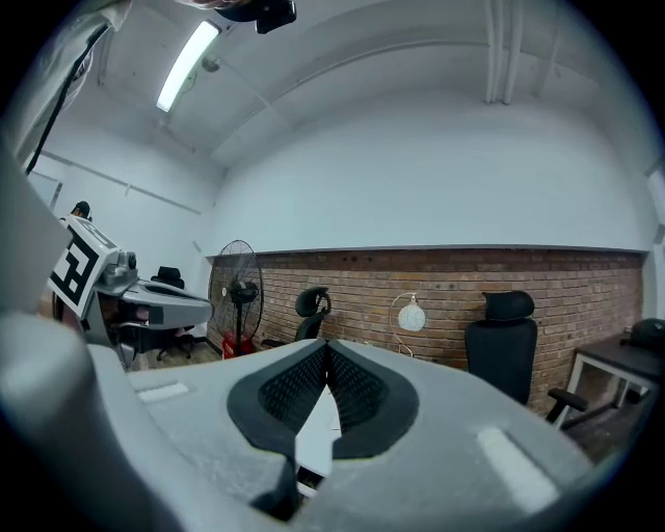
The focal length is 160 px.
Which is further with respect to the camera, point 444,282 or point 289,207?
point 289,207

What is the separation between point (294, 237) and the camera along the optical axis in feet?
4.13

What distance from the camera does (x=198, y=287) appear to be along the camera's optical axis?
6.864ft

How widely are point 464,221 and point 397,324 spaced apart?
0.74m

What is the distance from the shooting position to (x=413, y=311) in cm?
68.7

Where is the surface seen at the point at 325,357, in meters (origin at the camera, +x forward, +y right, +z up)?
(0.100, -0.004, -0.066)

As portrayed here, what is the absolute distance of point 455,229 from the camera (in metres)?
0.74

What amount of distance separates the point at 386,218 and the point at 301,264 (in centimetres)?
78.5

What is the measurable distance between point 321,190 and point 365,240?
1.913 feet

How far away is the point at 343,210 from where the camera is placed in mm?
1089

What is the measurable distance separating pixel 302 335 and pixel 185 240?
2.55m

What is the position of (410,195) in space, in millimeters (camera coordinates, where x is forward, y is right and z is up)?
(886, 498, 428)

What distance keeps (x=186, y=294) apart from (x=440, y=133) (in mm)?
1562

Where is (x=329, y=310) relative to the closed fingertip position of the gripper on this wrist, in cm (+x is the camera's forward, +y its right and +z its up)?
(78.4, -0.3, -21.5)

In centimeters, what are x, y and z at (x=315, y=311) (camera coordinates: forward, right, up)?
(89.1, -9.5, -27.5)

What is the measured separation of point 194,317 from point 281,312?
4.374 ft

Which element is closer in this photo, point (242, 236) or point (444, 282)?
point (444, 282)

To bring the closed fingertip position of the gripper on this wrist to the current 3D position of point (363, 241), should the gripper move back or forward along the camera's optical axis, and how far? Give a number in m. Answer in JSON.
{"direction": "forward", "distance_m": 0.881}

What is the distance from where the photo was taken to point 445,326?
2.620 ft

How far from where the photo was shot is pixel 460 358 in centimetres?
71.1

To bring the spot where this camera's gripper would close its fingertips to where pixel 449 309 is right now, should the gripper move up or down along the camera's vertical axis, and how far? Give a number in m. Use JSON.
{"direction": "down", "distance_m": 0.221}

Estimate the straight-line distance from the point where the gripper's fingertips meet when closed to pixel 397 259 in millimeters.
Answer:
1003

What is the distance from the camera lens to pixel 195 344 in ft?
6.13

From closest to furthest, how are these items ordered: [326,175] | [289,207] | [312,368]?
1. [312,368]
2. [326,175]
3. [289,207]

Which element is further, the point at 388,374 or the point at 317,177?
the point at 317,177

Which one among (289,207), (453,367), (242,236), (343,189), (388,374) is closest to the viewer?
(388,374)

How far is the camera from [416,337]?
86.5 centimetres
